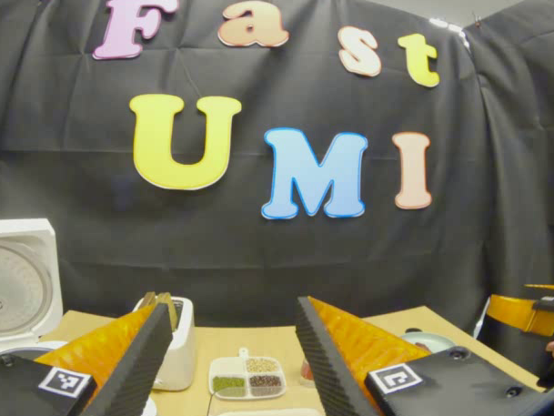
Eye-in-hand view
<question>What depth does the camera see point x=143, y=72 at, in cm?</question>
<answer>79.9</answer>
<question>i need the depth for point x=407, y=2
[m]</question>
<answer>1.859</answer>
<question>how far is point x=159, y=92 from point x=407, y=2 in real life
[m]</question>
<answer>2.604</answer>
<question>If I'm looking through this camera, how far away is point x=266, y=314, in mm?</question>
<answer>996</answer>
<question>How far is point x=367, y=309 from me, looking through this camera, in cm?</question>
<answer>104.3</answer>
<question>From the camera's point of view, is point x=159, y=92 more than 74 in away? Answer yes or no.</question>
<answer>no</answer>
